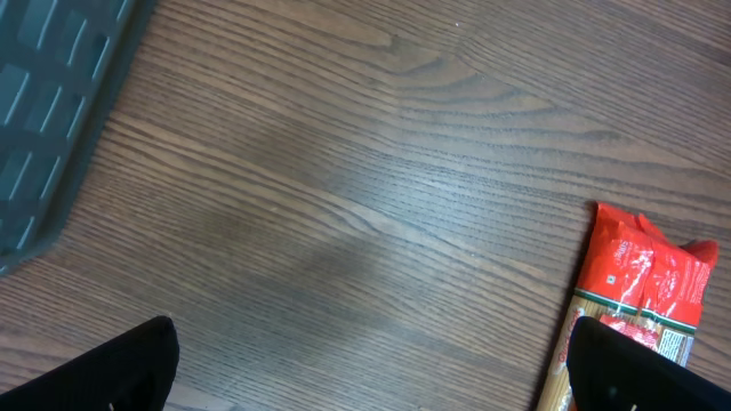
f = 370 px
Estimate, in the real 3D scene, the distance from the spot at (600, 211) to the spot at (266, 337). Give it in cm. 25.6cm
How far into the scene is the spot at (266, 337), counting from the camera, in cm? 26.0cm
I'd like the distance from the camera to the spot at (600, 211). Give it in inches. 10.6in
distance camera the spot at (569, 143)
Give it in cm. 27.6cm
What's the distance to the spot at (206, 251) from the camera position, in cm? 25.7cm
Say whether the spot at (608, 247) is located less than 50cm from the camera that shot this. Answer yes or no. yes
